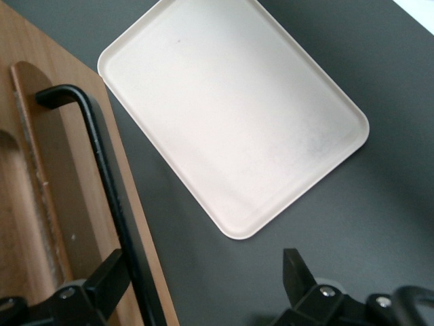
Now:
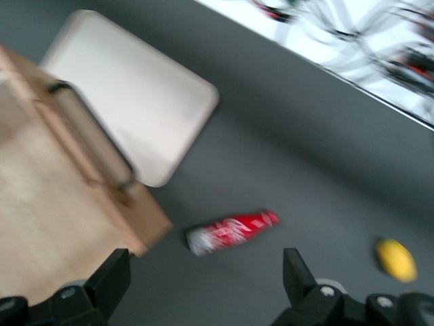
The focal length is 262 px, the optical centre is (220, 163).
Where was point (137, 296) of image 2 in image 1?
out of view
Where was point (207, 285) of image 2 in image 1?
out of view
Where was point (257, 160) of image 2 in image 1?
[398, 245]
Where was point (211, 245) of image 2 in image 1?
out of view
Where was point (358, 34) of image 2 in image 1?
out of view
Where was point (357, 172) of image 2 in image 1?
out of view
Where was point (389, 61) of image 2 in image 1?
out of view
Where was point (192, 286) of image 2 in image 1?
out of view
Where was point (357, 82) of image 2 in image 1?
out of view
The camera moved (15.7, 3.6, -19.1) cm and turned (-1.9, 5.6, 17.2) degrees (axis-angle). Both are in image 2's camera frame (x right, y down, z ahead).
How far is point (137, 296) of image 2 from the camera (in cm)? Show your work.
In image 1: out of view, so can't triangulate
Depth by eye ≈ 59.7 cm
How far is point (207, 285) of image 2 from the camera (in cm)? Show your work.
In image 1: out of view, so can't triangulate
Depth by eye ≈ 59.4 cm
